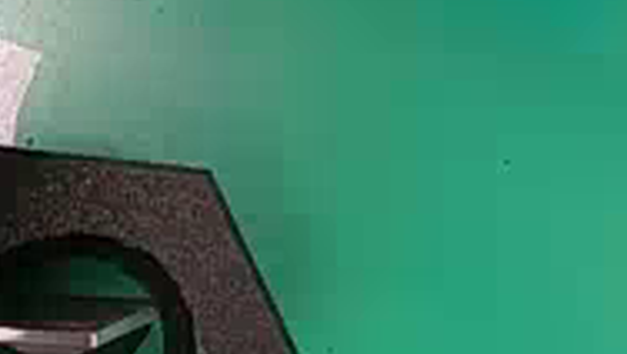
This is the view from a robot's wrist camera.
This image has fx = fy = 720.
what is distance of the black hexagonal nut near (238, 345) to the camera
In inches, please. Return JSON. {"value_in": 6.7}
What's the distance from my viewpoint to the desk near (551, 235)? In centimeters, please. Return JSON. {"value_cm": 26.2}
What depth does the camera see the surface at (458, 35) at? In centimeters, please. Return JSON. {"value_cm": 26.6}
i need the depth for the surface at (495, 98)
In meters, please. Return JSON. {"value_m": 0.265}
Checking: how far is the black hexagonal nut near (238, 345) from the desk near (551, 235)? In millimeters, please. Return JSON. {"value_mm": 140}
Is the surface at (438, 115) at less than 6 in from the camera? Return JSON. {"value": false}
